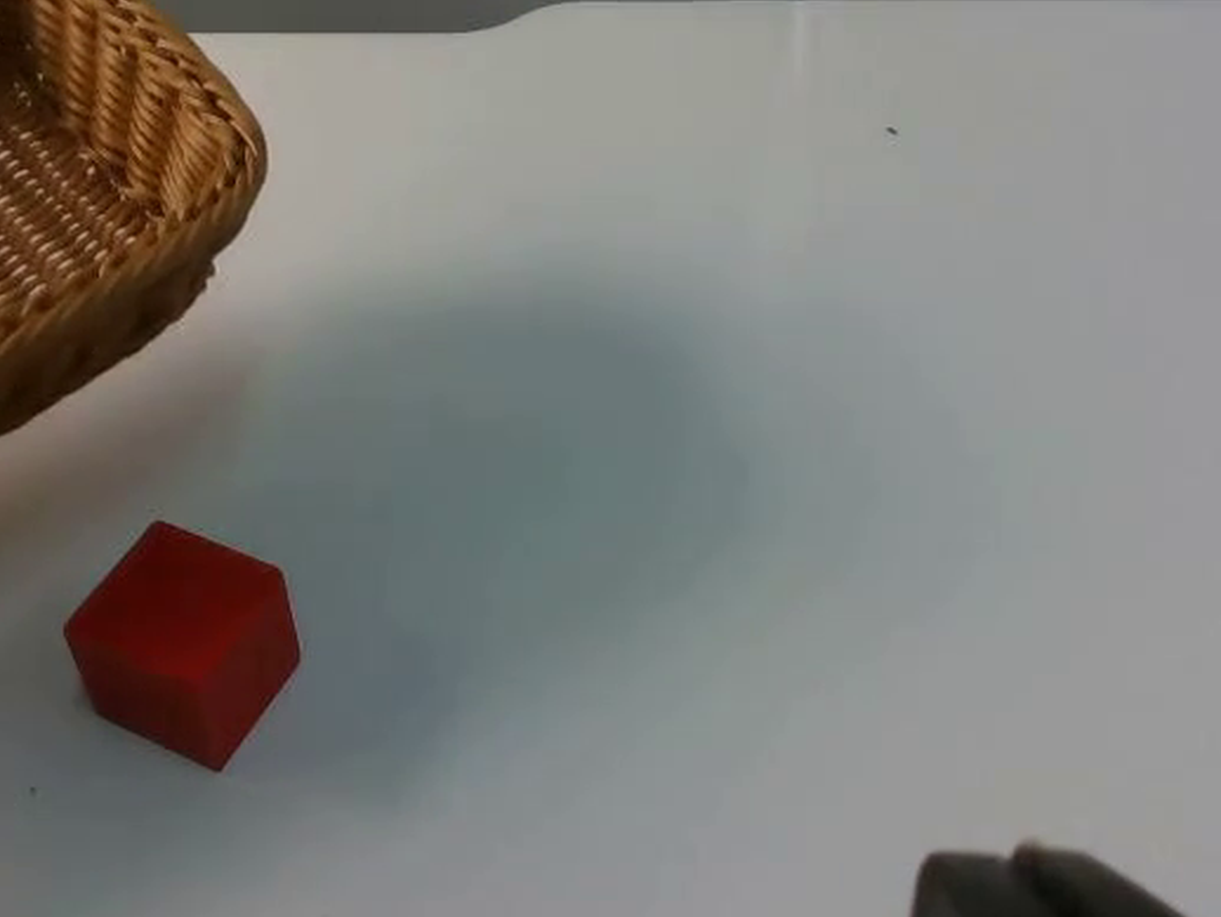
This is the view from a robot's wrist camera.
I'd like to know the width of the cube. (in centimeters) Answer in a sentence.

For the cube, the width is 6.9 centimeters.

Distance of the cube from the lens, in centimeters? Answer in a sentence.

Relative to the camera, the cube sits at a depth of 43.6 centimeters.

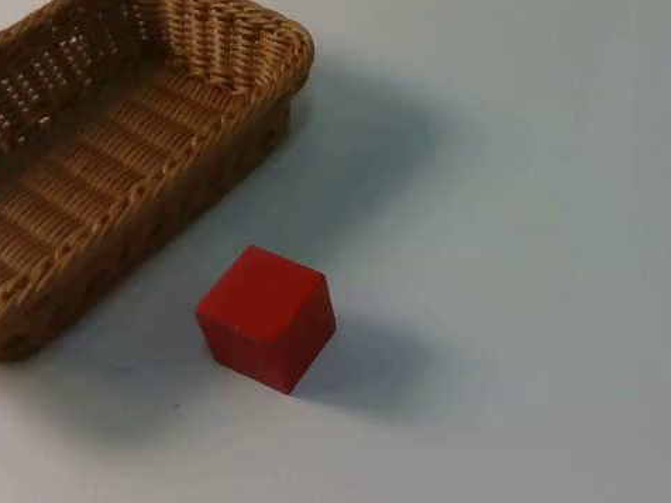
Distance of the cube from the lens, in centimeters? Answer in a sentence.

Relative to the camera, the cube sits at a depth of 43.6 centimeters.

